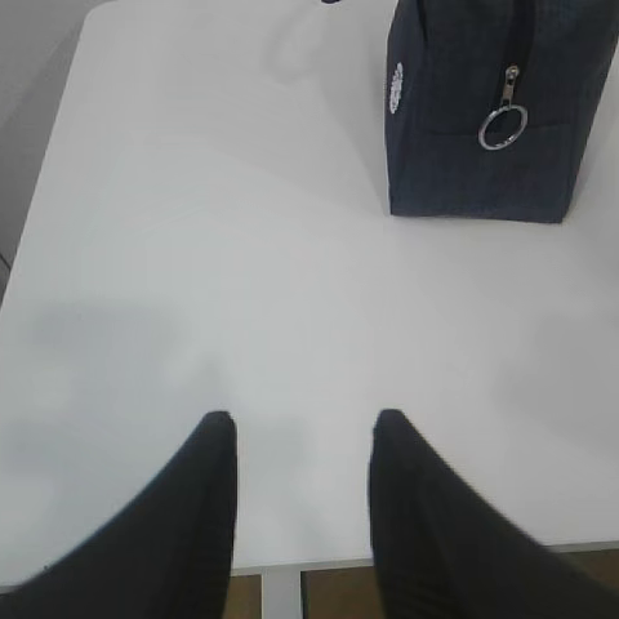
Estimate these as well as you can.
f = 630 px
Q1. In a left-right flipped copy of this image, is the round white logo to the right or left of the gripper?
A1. left

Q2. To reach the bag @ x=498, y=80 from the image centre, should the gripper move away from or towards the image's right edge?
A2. towards

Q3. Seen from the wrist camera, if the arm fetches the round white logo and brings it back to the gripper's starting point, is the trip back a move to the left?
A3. yes

